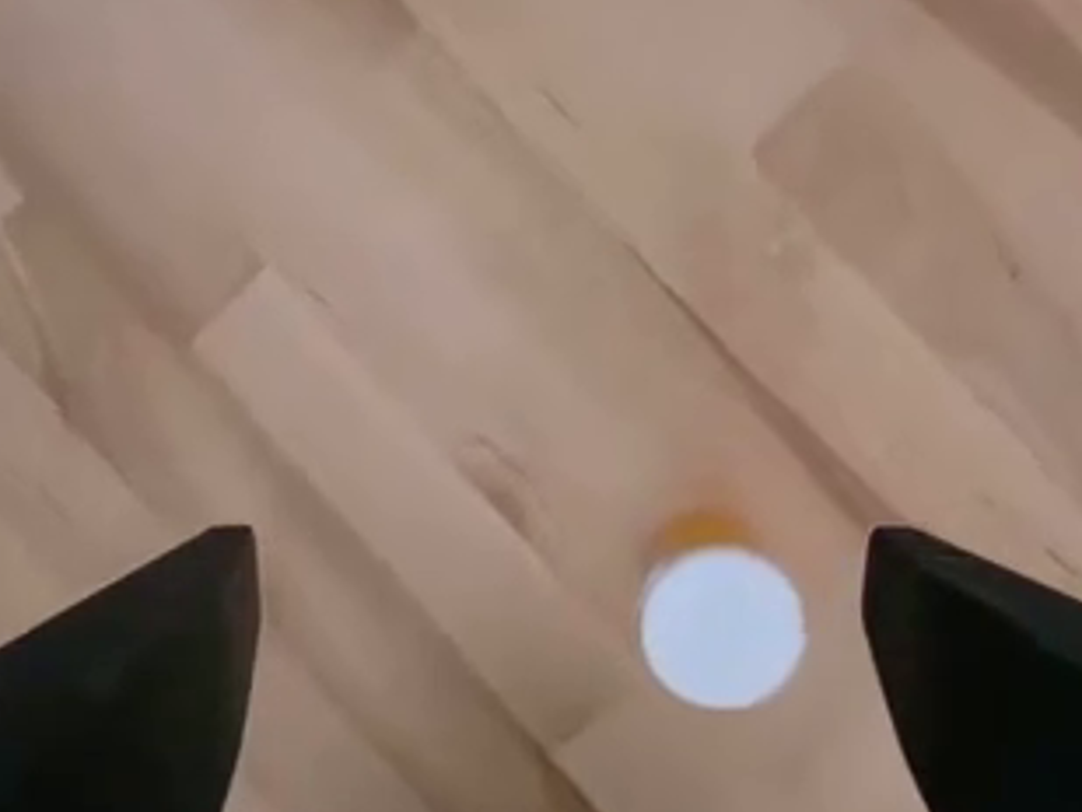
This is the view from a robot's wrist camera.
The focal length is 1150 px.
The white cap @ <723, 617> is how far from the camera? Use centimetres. 31.2 cm.
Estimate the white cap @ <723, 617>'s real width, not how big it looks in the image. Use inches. 1.7 in.
